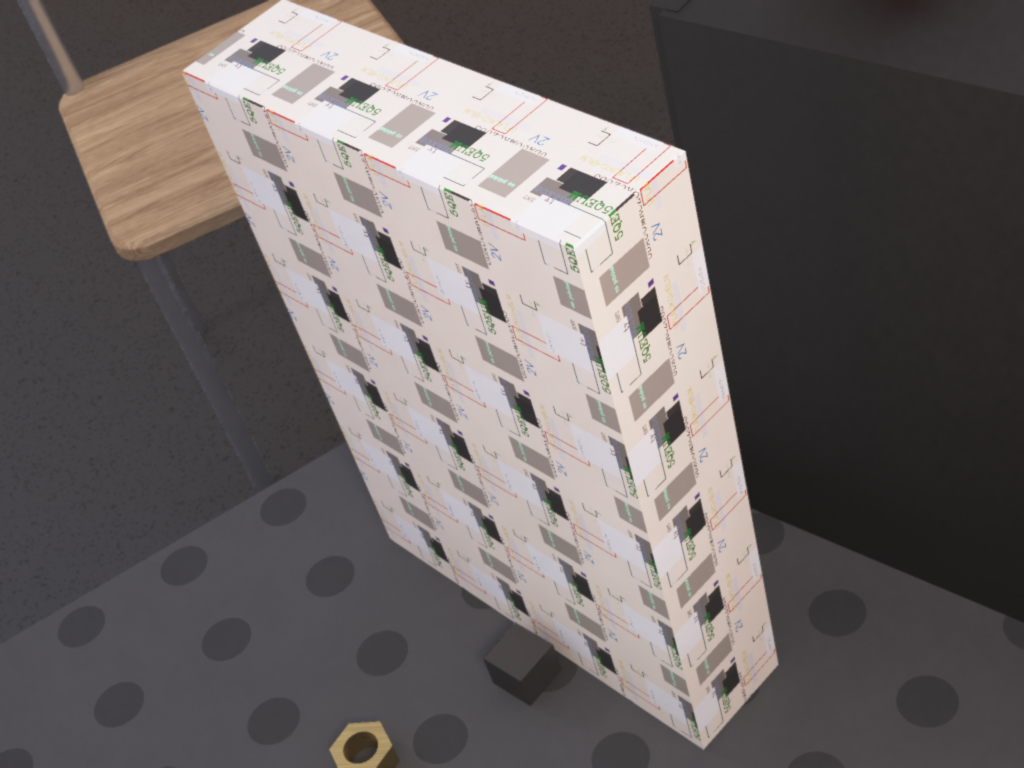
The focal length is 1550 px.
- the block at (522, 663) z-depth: 0.694 m
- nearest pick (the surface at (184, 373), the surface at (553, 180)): the surface at (553, 180)
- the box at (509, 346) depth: 0.544 m
